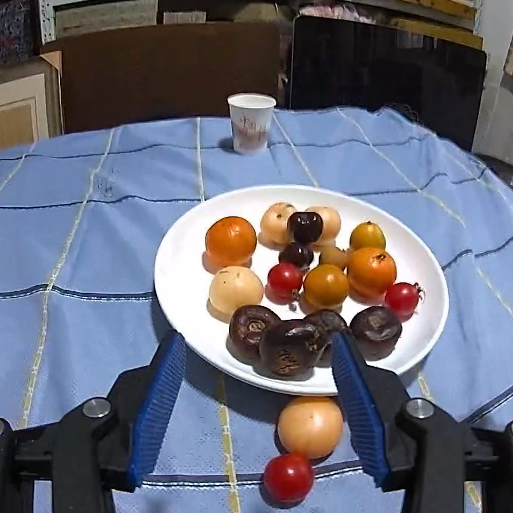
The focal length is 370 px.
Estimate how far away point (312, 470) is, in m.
0.187
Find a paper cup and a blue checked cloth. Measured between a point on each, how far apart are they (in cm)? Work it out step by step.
Paper cup: at (250, 110), depth ≈ 50.7 cm
Blue checked cloth: at (52, 236), depth ≈ 37.5 cm
Gap in the image plane ≈ 29.3 cm
Depth gap = 50.7 - 37.5 = 13.2 cm
Total distance = √(gap in the image plane² + depth gap²) = √(29.3² + 13.2²) = 32.1 cm
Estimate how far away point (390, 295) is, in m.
0.294
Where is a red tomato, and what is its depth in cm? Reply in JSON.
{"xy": [286, 477], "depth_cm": 18.0}
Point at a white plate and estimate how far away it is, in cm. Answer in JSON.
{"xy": [181, 279], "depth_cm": 30.8}
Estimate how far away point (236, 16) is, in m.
1.219
